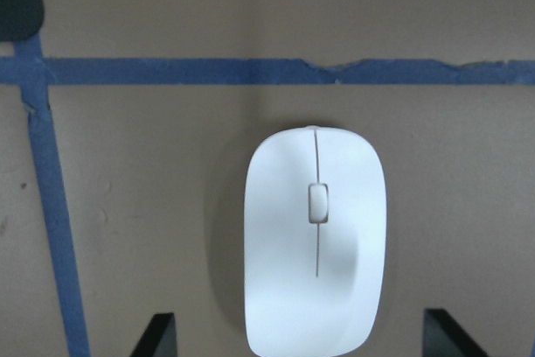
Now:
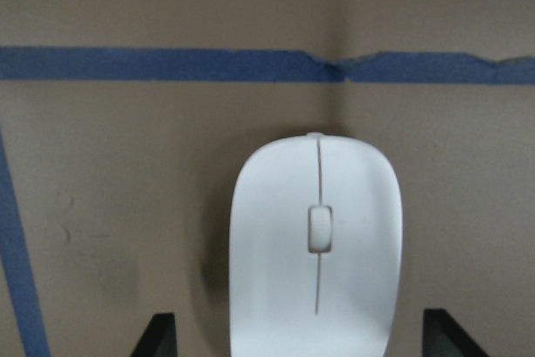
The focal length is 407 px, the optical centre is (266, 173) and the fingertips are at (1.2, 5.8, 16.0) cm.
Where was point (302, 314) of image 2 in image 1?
[304, 279]
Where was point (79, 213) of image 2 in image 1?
[116, 197]
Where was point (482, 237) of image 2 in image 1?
[457, 215]
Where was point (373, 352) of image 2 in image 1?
[365, 316]
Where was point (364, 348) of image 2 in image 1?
[357, 313]
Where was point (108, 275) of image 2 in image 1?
[139, 250]
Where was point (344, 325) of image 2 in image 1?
[340, 290]
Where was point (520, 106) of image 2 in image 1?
[480, 102]
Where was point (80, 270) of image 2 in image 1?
[115, 247]
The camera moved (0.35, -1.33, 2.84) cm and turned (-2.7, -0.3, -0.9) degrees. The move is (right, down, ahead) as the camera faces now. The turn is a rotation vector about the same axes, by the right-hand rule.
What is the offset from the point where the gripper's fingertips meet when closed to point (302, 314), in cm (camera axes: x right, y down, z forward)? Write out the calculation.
In image 1: (304, 279)
Lens distortion: small
Without the rotation = (304, 279) rotated by (2.7, 0.3, 0.9) degrees = (304, 259)
Shift in y = 259 − 314 = -55 px
Pixels from centre = 259 − 173 = 86 px
Depth = (focal length × move down − pixels from centre × move ahead) ÷ shift = (407 × (-1.33) − 86 × 2.84) ÷ (-55) = (-541.31 − 244.24) ÷ (-55) = -785.55 ÷ (-55) = 14.3 cm
Right of the camera = (x − centre x) × depth ÷ focal length = (302 − 266) × 14.3 ÷ 407 = 1.3 cm
Down from the camera = (y − centre y) × depth ÷ focal length = (314 − 173) × 14.3 ÷ 407 = 5.0 cm
From the fingertips = (right, down, depth) − fingertips = (1.3, 5.0, 14.3) − (1.2, 5.8, 16.0) = (0.1, -0.8, -1.7) cm
Between the fingers? yes
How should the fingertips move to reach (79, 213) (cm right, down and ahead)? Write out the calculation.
In image 1: (116, 197)
Lens distortion: small
Without the rotation = (116, 197) rotated by (2.7, 0.3, 0.9) degrees = (118, 175)
Shift in x = 118 − 79 = 39 px
Pixels from centre = 118 − 266 = -148 px
Depth = (focal length × move right − pixels from centre × move ahead) ÷ shift = (407 × 0.35 − (-148) × 2.84) ÷ 39 = (142.45 − (-420.32)) ÷ 39 = 562.77 ÷ 39 = 14.4 cm
Right of the camera = (x − centre x) × depth ÷ focal length = (79 − 266) × 14.4 ÷ 407 = -6.6 cm
Down from the camera = (y − centre y) × depth ÷ focal length = (213 − 173) × 14.4 ÷ 407 = 1.4 cm
From the fingertips = (right, down, depth) − fingertips = (-6.6, 1.4, 14.4) − (1.2, 5.8, 16.0) = (-7.8, -4.4, -1.6) cm
Between the fingers? no
